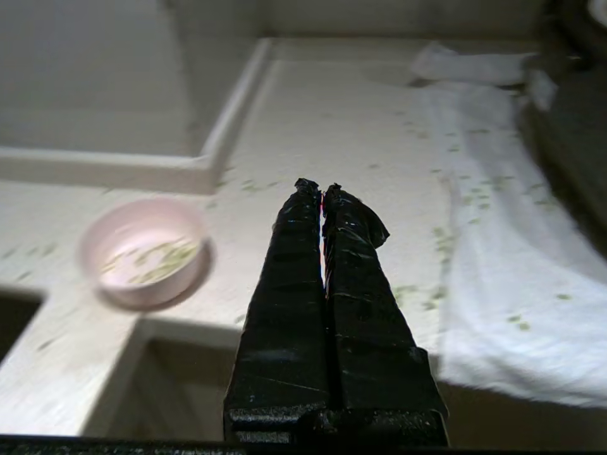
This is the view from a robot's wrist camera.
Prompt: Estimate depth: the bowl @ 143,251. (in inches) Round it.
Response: 16in.

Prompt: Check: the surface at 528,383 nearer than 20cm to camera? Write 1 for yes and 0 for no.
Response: 0

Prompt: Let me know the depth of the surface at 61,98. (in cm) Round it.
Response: 44cm.

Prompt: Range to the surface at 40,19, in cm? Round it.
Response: 38cm.

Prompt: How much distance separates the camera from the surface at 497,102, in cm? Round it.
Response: 63cm.

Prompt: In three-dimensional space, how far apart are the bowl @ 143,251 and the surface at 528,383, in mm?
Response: 367mm.

